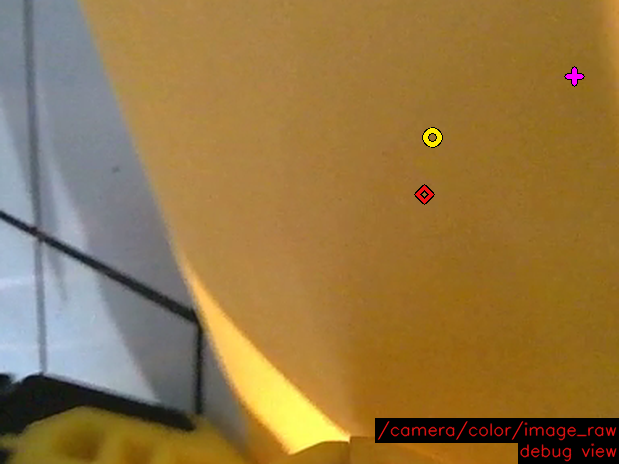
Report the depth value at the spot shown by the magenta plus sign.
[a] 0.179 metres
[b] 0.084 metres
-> b
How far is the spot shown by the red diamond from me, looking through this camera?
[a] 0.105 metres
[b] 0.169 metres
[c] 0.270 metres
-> a
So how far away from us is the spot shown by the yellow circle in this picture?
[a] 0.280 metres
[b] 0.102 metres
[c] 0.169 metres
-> b
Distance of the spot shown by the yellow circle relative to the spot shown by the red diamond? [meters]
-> 0.009 metres
